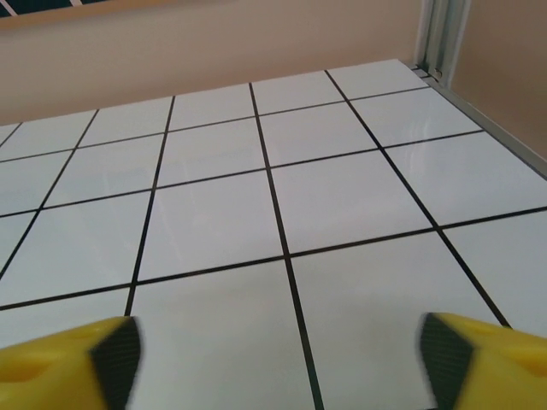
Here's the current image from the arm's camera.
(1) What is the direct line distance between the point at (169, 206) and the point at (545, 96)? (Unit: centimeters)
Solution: roughly 33.4 cm
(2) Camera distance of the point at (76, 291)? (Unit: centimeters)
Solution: Estimated at 21.9 cm.
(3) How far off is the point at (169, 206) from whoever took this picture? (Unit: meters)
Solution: About 0.272 m.
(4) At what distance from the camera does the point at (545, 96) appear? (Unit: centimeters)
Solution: Approximately 28.9 cm.
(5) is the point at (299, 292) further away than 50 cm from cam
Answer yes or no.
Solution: no
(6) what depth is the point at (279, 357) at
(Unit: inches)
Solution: Maybe 6.8 in.
